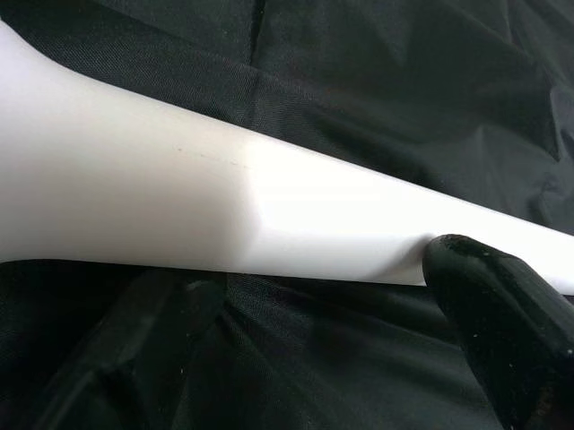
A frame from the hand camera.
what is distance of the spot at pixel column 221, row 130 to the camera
76 millimeters.
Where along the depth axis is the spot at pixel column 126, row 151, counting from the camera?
64 millimeters.
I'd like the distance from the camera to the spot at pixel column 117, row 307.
66 millimeters.
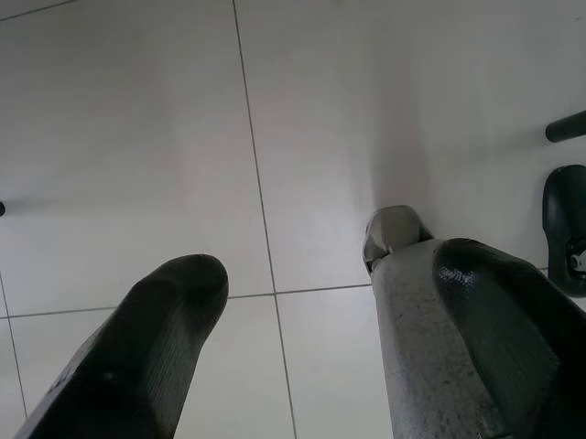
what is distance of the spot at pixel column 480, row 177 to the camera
559 millimeters.
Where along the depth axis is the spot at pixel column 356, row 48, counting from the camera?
545 millimeters.
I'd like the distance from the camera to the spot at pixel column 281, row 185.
594 millimeters.
